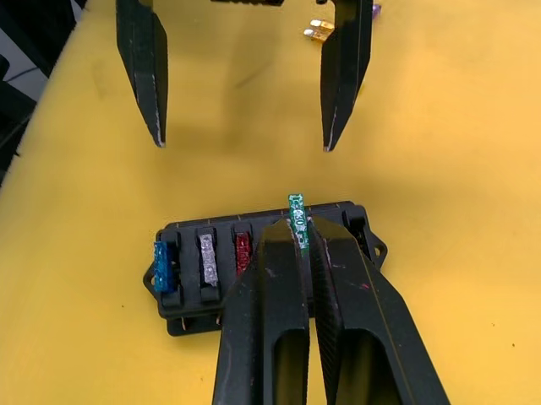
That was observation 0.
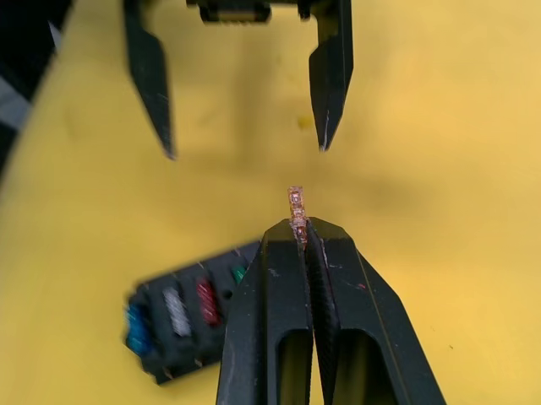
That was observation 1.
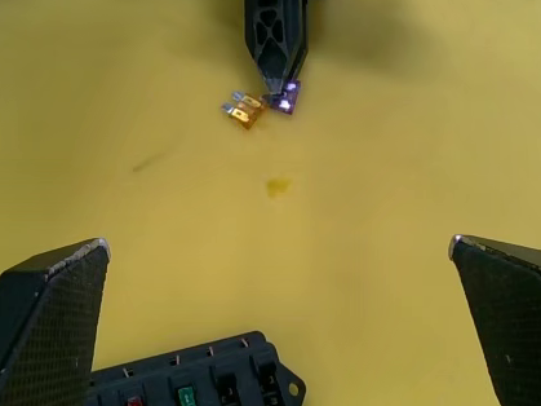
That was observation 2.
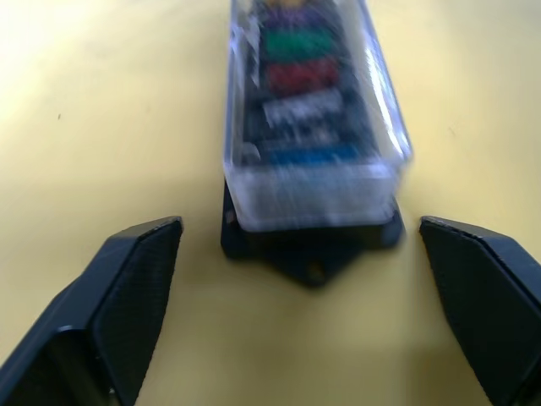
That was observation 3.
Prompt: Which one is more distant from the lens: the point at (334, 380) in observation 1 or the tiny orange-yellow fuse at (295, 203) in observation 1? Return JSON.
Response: {"estimate": "tiny orange-yellow fuse at (295, 203) in observation 1"}

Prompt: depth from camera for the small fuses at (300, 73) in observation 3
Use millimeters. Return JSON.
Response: {"estimate_mm": 89}

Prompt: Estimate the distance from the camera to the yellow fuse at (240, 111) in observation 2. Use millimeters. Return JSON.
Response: {"estimate_mm": 249}

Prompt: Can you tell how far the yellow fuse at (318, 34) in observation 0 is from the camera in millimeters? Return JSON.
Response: {"estimate_mm": 197}

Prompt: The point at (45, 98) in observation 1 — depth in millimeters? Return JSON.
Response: {"estimate_mm": 218}

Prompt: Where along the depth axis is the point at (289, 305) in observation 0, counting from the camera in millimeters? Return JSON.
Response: {"estimate_mm": 62}

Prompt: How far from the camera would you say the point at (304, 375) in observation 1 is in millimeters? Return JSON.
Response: {"estimate_mm": 62}

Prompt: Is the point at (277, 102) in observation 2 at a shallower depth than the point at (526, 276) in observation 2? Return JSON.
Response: {"estimate": false}

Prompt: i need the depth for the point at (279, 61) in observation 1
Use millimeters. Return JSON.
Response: {"estimate_mm": 222}

